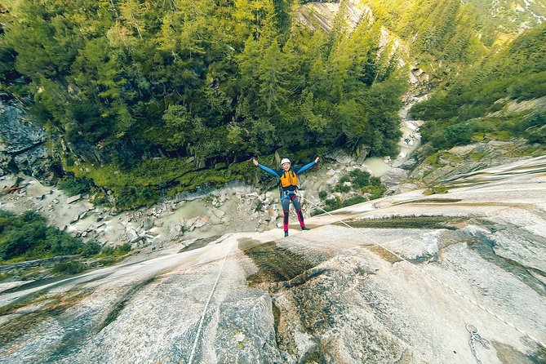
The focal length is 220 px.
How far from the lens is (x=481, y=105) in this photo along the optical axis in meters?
27.5

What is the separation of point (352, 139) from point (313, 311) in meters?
26.4

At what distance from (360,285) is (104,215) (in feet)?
83.7

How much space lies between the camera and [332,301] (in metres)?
3.38

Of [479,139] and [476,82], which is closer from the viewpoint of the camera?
[479,139]

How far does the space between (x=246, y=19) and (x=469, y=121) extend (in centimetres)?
2751

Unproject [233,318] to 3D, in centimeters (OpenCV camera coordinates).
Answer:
(-59, 201, 317)

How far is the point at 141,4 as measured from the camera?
75.9ft

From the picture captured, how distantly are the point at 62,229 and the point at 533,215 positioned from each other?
29524mm

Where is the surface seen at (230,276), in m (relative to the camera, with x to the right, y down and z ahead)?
(-0.90, 2.00, 4.58)

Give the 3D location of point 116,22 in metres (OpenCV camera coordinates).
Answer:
(-16.35, -16.65, 22.58)

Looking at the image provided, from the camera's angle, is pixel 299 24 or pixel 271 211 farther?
pixel 299 24

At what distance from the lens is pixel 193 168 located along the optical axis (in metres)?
23.2

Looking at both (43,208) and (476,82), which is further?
(476,82)

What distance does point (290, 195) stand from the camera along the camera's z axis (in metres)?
8.77

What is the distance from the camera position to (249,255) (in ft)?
19.6

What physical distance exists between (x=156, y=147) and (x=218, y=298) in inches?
898

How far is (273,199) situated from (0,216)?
2472cm

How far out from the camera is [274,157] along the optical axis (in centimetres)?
2488

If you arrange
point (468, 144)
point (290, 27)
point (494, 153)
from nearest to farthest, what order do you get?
point (494, 153)
point (468, 144)
point (290, 27)

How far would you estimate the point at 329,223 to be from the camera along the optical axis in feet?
28.6

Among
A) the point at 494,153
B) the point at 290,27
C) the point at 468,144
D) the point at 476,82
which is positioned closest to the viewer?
the point at 494,153

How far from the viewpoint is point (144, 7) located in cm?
2336
